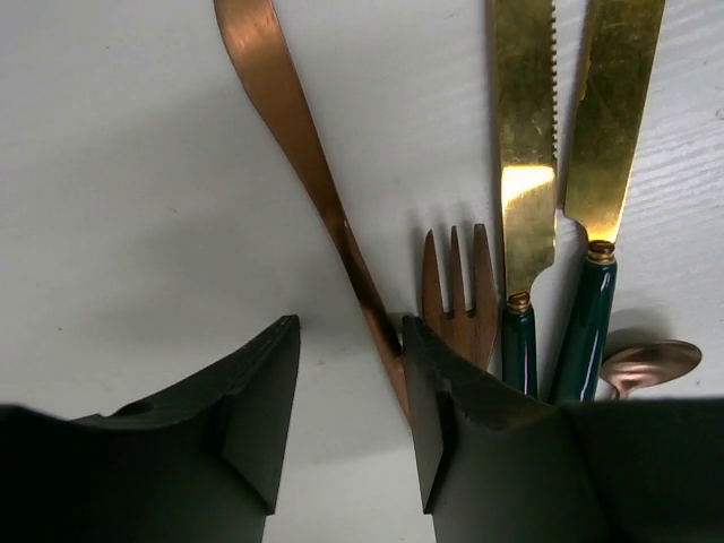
From the camera, how far is the spoon bowl at <652, 364>? No need to be exact.

~147mm

depth check: the long handle at <282, 125> vs the fork at <457, 290>, which is farther

The fork

What's the depth of the spot at pixel <319, 488> in this frame? No need to be exact.

~196mm

Is the camera closer to the spot at pixel <293, 290> than to the spot at pixel <445, 373>?

No

Say the depth of the spot at pixel <230, 160>. No need to be exact.

~125mm

Of the spot at pixel <80, 190> and the spot at pixel <405, 68>, which one is farther from the camera?

The spot at pixel <80, 190>

50mm — is the spot at pixel <428, 55> closer than that to the camera?

No

